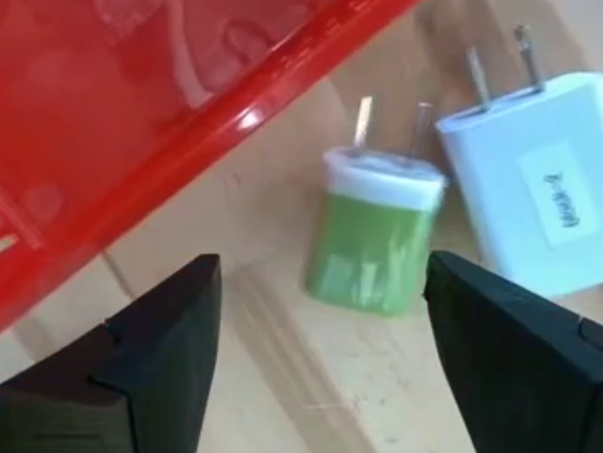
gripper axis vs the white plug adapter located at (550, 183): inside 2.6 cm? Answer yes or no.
No.
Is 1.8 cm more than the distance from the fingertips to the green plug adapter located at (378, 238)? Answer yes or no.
No.
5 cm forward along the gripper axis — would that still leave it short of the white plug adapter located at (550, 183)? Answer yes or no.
No.
